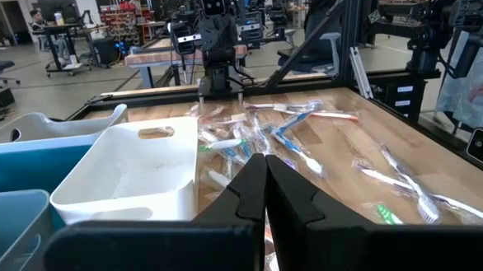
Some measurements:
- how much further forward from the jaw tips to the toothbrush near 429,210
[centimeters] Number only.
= 14.4
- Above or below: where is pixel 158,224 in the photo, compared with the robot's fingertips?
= below
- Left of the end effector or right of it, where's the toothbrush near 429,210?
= right
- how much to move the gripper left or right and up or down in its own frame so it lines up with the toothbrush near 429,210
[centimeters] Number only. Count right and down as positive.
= (19.5, 13.1)
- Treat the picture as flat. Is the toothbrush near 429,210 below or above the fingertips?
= below
